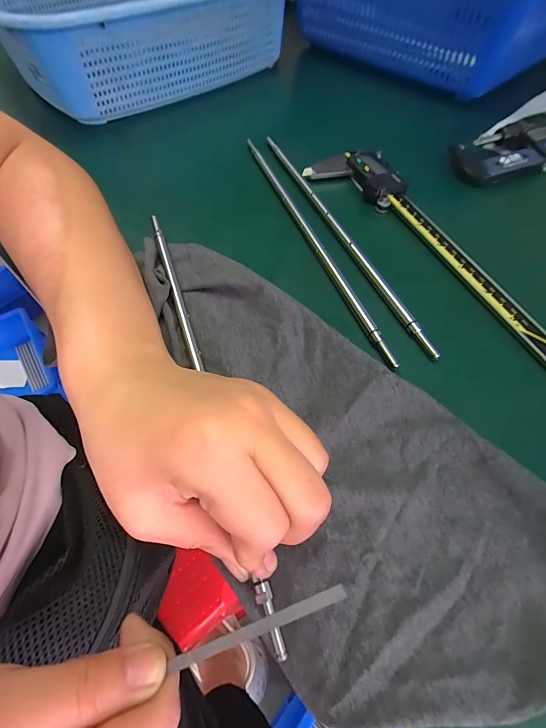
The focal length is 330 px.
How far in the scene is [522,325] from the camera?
210mm

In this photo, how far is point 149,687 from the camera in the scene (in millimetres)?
128

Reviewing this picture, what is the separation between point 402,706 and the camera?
0.393 feet

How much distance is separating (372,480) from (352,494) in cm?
1.2

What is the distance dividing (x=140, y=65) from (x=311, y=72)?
25.0cm

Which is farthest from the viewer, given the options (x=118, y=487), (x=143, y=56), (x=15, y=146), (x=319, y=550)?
(x=143, y=56)

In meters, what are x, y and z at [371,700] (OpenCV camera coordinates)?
(0.036, 0.123, 0.122)

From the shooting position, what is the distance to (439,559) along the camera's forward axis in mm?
148

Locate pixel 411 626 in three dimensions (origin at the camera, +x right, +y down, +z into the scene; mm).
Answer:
(55, 105, 133)

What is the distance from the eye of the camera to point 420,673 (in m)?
0.126

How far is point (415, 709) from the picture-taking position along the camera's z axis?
0.119m

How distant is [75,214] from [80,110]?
0.231 m

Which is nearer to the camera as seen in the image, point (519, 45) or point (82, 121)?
point (82, 121)

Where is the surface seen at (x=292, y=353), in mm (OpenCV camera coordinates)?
(12, -6, 200)

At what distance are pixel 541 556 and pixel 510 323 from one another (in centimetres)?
13.4

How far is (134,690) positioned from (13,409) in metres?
0.258

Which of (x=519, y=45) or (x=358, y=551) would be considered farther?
(x=519, y=45)

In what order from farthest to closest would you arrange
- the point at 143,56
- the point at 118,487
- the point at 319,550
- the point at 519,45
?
the point at 519,45, the point at 143,56, the point at 319,550, the point at 118,487

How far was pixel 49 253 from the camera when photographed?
178mm

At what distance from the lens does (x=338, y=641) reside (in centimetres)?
13.2

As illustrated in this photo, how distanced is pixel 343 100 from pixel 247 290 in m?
0.429

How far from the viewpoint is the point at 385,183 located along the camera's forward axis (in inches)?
10.93

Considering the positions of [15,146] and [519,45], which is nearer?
[15,146]
